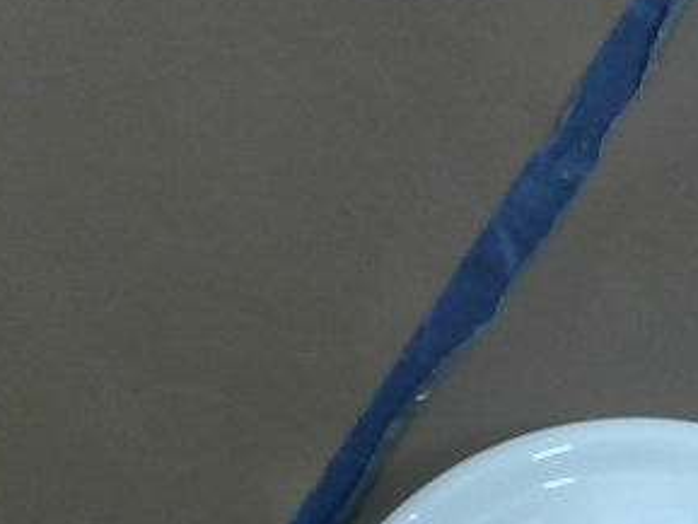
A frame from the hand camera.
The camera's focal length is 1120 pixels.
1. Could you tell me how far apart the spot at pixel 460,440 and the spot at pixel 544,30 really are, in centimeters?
6.7 cm
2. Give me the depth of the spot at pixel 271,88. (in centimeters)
18.5 cm
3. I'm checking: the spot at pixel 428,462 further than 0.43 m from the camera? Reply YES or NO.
NO
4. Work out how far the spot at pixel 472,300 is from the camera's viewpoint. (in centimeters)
17.9 cm
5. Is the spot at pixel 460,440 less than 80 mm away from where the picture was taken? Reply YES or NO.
NO
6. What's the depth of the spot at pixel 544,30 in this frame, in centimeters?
17.9 cm
